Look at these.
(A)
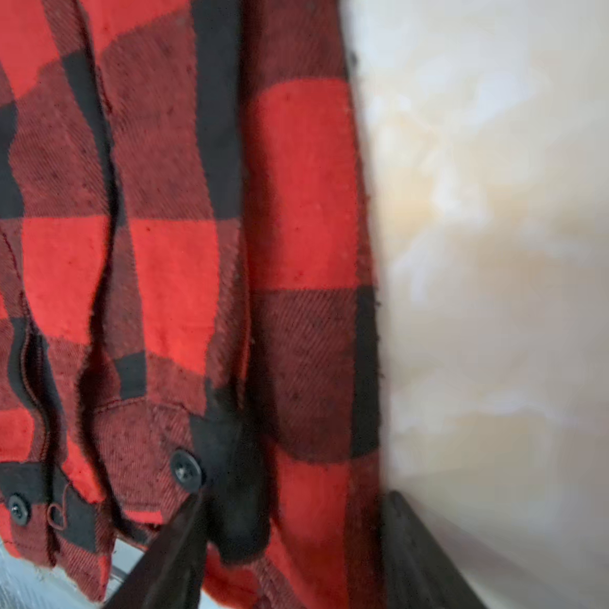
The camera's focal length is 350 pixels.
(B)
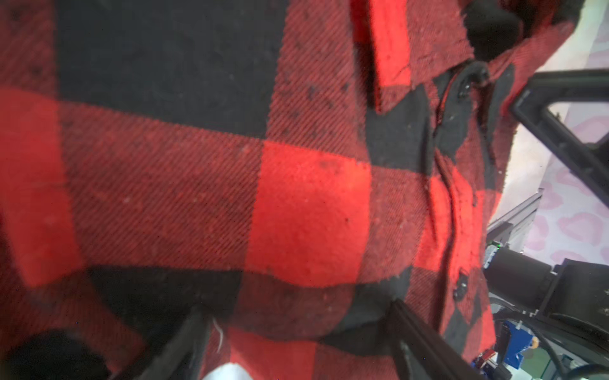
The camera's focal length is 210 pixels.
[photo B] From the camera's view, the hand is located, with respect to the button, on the left.
